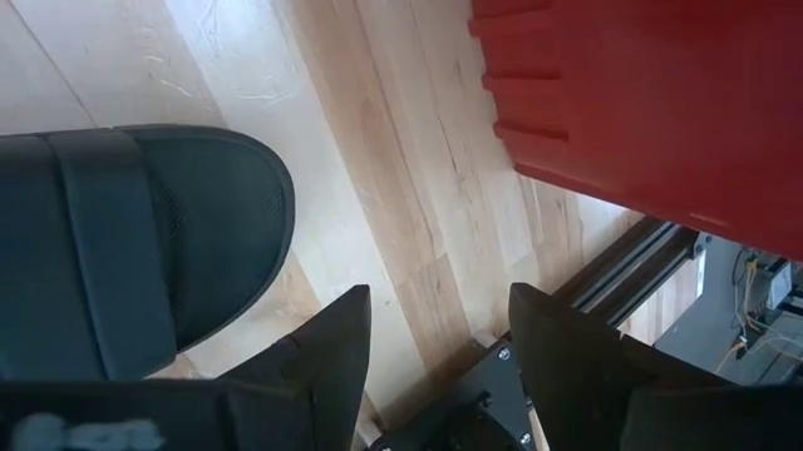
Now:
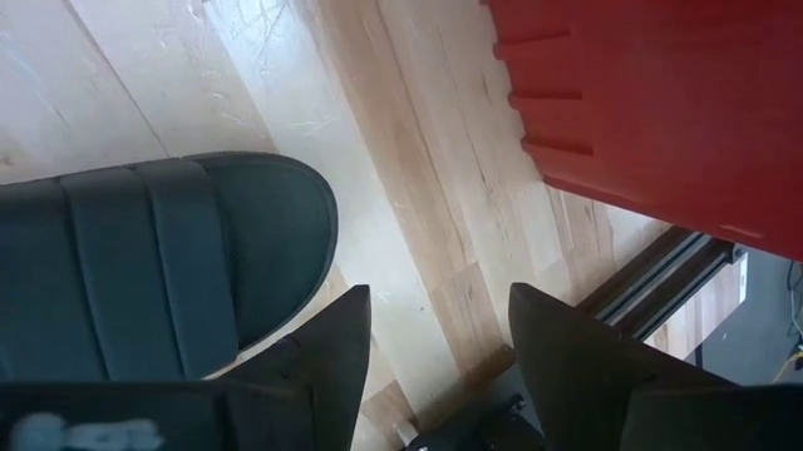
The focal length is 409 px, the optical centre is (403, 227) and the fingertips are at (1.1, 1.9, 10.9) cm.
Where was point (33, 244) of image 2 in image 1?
out of view
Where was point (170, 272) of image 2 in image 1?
[87, 259]
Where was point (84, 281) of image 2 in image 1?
out of view
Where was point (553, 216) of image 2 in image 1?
[525, 208]
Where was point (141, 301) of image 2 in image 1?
[48, 292]
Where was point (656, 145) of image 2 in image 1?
[636, 132]
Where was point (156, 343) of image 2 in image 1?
[69, 342]
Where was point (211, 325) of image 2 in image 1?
[142, 320]
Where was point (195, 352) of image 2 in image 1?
[120, 351]
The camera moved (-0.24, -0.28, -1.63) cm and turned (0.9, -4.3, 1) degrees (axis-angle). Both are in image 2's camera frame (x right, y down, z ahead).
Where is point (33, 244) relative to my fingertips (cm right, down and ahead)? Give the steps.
Match in image 1: out of view, so can't triangulate
Depth by eye ~ 12.1 cm
Right of the camera ~ -11.1 cm
Down from the camera ~ 0.5 cm
Offset = (right, down, depth) - fingertips = (-11.1, 0.5, 12.1) - (1.1, 1.9, 10.9) = (-12.2, -1.4, 1.2) cm
Is that point where the fingertips would close? no
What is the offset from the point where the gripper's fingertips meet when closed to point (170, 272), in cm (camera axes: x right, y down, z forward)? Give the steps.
Match in image 1: (87, 259)
Lens distortion: small
With the camera's turn undone = (87, 259) rotated by (-0.9, 4.3, -1) degrees = (134, 269)
Parallax in x = 134 - 170 = -36 px
Pixels from centre = 134 - 403 = -269 px
Depth = (focal length * move right - pixels from centre * move ahead) / parallax = (409 * (-0.24) - (-269) * (-1.63)) / (-36) = (-98.16 - 438.47) / (-36) = -536.63 / (-36) = 14.9 cm
Right of the camera = (x - centre x) * depth / focal length = (170 - 403) * 14.9 / 409 = -8.5 cm
Down from the camera = (y - centre y) * depth / focal length = (272 - 227) * 14.9 / 409 = 1.6 cm
Offset = (right, down, depth) - fingertips = (-8.5, 1.6, 14.9) - (1.1, 1.9, 10.9) = (-9.6, -0.3, 4.0) cm
Is that point where the fingertips would close? no
